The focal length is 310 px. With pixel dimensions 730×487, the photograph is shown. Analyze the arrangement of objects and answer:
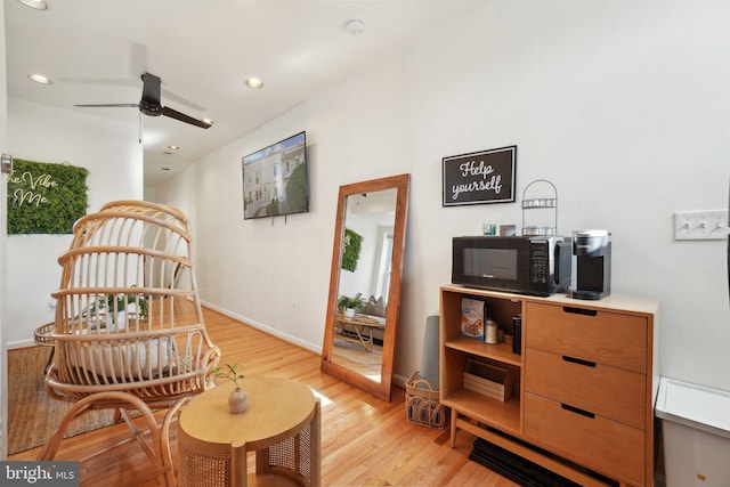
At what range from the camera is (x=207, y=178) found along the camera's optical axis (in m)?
5.29

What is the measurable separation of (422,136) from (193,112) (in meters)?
2.83

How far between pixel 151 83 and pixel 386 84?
2.12 meters

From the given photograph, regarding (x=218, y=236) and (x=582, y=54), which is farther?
(x=218, y=236)

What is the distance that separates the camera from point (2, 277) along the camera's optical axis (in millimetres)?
1452

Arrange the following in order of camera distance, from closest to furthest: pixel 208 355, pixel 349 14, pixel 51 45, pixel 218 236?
pixel 208 355 < pixel 349 14 < pixel 51 45 < pixel 218 236

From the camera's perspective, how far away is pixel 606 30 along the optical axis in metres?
1.54

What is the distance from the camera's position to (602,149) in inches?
61.1

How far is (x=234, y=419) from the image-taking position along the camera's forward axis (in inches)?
43.9

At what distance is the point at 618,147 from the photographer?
1509 millimetres

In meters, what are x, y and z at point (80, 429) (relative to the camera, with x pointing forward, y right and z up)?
(1.86, -1.69, -1.10)

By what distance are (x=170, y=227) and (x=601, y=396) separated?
192 cm

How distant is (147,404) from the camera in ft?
4.56

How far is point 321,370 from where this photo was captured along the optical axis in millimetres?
2746

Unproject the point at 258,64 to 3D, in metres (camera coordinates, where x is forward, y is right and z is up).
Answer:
(2.64, -0.90, 1.51)

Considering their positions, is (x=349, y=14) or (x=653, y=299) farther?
(x=349, y=14)

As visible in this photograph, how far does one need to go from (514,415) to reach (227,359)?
2527 mm

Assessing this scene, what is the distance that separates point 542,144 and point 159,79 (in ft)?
10.5

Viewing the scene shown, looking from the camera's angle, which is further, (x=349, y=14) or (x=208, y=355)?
(x=349, y=14)

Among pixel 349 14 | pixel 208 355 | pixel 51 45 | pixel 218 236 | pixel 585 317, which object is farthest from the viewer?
pixel 218 236

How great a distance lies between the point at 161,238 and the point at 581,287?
771cm

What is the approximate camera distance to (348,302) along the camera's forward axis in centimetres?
265

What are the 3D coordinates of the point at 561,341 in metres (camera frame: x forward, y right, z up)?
(1.33, 0.83, -0.41)
